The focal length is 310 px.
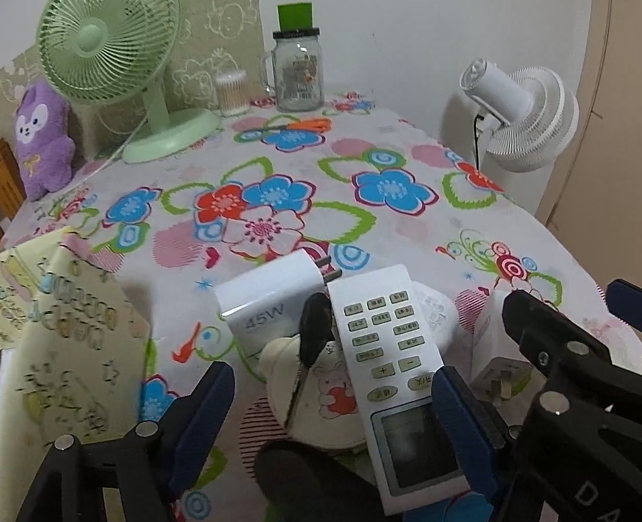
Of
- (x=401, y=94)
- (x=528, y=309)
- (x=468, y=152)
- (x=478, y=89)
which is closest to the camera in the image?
(x=528, y=309)

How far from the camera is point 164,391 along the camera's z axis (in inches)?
6.31

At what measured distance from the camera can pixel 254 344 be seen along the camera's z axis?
0.169m

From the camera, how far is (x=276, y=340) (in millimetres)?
173

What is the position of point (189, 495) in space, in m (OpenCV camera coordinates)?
(-0.070, 0.119, 0.118)

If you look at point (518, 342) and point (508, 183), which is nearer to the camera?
point (518, 342)

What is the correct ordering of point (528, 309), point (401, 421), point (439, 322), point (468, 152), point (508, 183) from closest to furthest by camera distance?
1. point (528, 309)
2. point (401, 421)
3. point (439, 322)
4. point (468, 152)
5. point (508, 183)

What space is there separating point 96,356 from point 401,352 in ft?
0.490

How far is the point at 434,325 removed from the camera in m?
0.162

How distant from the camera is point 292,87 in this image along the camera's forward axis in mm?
428

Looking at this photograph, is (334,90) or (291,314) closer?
(291,314)

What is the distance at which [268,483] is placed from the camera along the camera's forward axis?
11.0cm

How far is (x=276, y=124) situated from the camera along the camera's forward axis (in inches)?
16.91

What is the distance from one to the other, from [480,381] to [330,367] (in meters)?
0.084

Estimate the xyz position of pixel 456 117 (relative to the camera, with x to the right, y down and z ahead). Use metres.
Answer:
(0.359, -0.391, 0.722)

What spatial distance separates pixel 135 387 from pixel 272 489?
101 millimetres

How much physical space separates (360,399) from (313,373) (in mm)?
38

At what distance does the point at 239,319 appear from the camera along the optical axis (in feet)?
0.491

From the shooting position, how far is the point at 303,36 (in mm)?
375

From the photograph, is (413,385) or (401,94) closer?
(413,385)

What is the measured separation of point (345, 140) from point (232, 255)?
22.3 cm

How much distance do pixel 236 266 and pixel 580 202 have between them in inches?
48.45

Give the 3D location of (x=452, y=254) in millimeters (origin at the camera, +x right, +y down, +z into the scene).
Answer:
(101, -6, 226)
